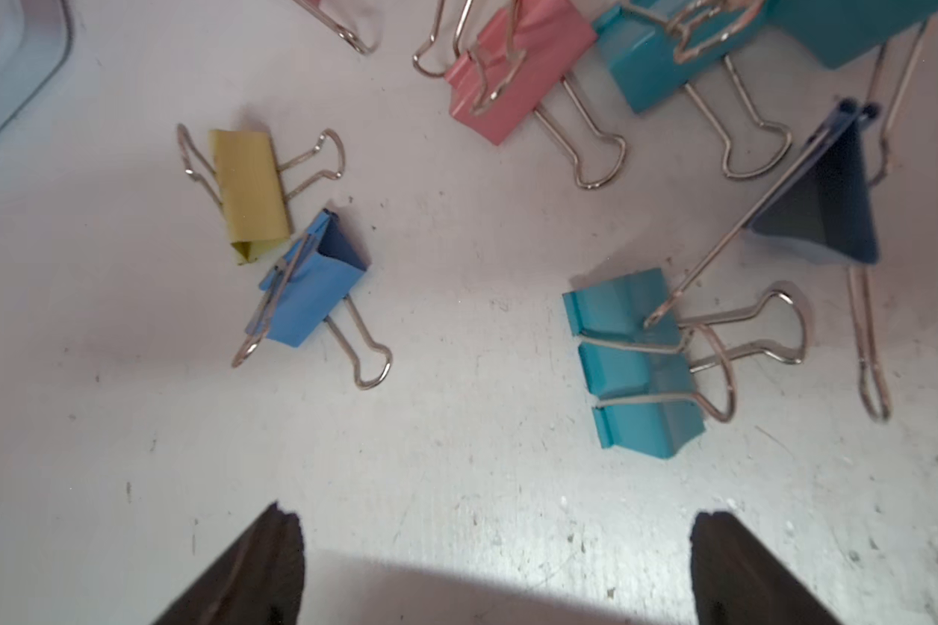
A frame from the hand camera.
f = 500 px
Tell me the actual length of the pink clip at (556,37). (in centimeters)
5.2
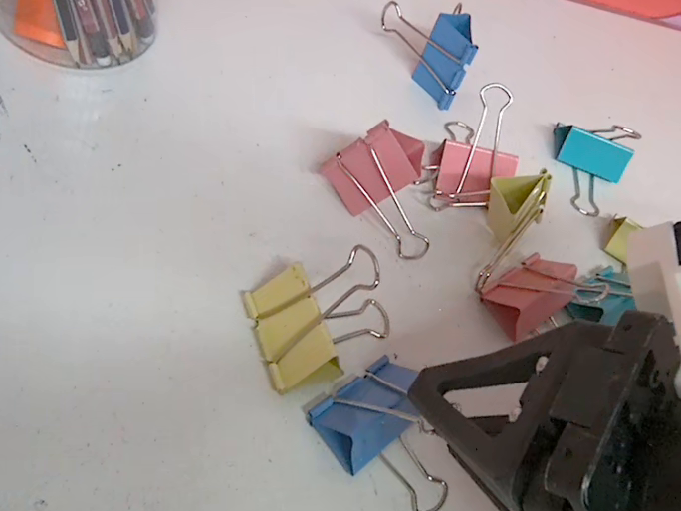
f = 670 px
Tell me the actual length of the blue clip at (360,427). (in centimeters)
5.1
